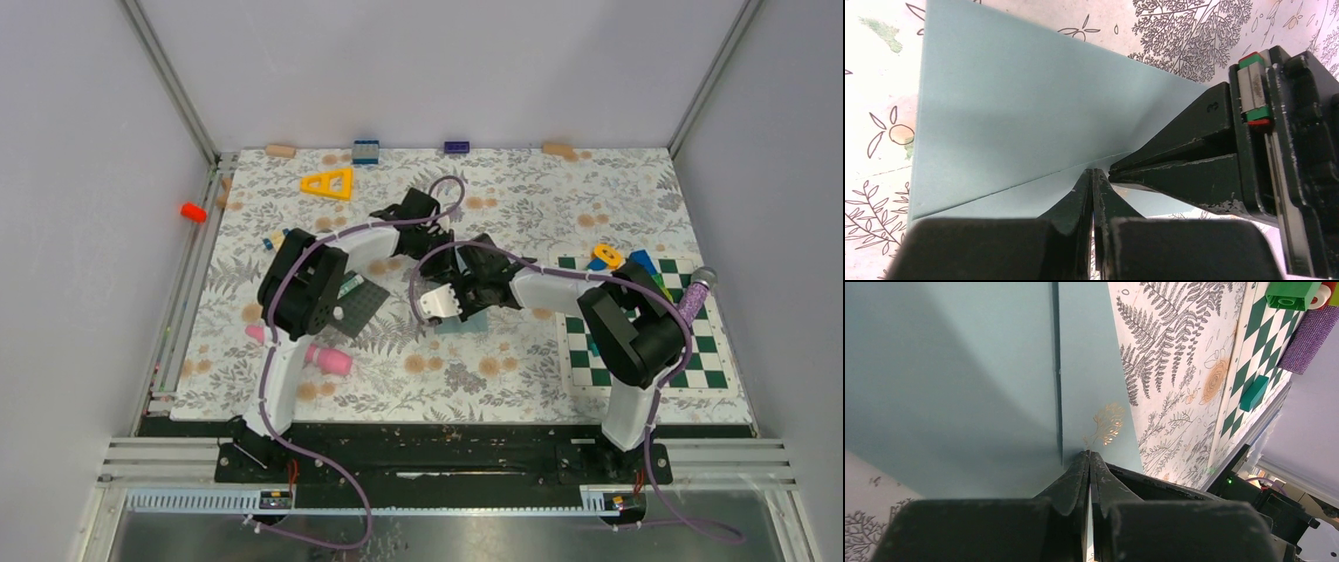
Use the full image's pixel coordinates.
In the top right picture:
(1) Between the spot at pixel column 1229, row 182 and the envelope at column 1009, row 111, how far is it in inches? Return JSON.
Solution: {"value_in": 3.6}
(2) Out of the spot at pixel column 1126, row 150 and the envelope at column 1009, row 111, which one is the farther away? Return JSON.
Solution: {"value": "spot at pixel column 1126, row 150"}
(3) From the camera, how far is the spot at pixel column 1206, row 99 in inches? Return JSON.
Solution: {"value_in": 4.2}
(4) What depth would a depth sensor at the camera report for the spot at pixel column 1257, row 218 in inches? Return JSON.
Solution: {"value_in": 3.4}
